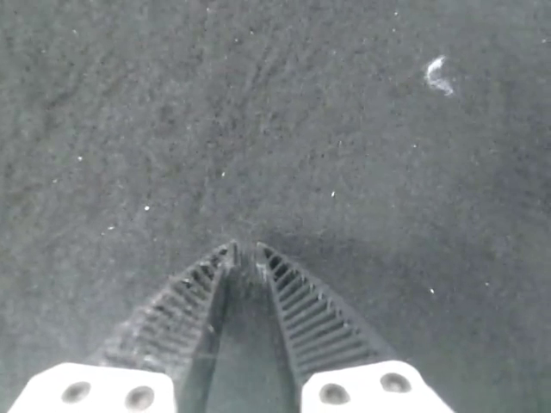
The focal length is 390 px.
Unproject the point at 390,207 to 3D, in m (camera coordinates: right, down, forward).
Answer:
(0.043, 0.002, 0.139)

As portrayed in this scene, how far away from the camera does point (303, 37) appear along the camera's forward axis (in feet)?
0.466

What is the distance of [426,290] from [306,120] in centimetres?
7.4

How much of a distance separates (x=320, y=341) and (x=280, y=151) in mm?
70

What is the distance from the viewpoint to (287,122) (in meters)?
0.140

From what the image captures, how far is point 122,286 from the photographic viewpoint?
0.446 feet

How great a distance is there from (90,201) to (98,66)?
4.8 cm

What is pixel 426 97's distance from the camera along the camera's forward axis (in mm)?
141

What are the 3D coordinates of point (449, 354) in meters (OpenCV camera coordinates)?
(0.062, 0.053, 0.137)

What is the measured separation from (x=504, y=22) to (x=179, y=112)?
0.123m

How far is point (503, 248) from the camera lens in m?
0.139

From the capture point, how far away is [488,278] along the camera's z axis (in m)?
0.138

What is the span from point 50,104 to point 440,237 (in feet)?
0.479

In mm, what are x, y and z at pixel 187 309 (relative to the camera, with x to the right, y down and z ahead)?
(-21, 28, 100)

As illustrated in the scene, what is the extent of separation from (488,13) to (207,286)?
0.139 metres

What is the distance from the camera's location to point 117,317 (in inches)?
5.33

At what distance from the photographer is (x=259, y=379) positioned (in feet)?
0.441

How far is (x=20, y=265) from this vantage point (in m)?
0.136
